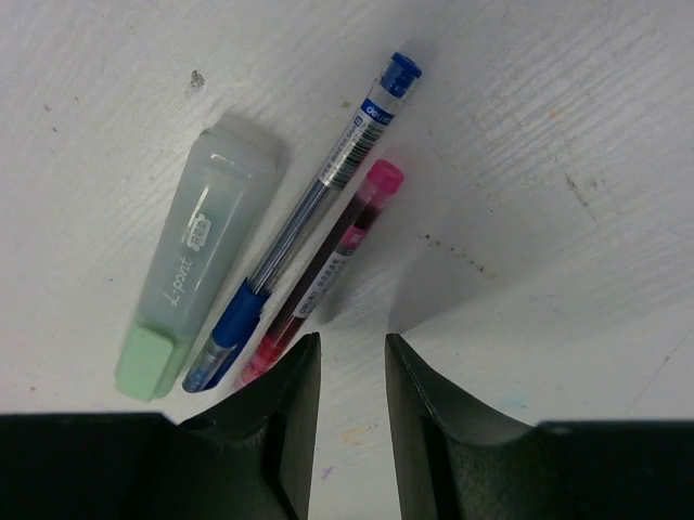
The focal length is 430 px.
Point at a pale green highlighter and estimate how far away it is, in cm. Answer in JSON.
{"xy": [228, 184], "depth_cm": 11.7}
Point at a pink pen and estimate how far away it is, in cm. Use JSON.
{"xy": [384, 179], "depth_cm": 11.9}
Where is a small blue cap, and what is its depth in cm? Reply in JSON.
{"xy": [401, 73], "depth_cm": 10.2}
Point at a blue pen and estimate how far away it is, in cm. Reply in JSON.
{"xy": [236, 324], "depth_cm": 15.1}
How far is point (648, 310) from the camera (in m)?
0.137
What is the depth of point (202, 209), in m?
0.121
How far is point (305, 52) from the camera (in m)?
0.107
